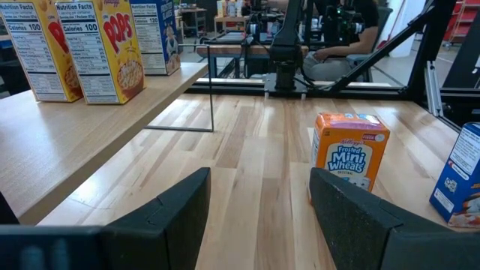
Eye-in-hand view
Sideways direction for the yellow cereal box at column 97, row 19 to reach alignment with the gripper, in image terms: right.
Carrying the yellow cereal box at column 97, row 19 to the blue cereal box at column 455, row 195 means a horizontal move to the right in the frame.
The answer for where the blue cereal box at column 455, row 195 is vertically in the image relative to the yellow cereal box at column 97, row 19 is down.
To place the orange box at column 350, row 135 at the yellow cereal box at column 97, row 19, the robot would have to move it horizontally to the left in the image.
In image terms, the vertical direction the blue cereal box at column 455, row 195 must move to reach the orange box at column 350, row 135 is up.
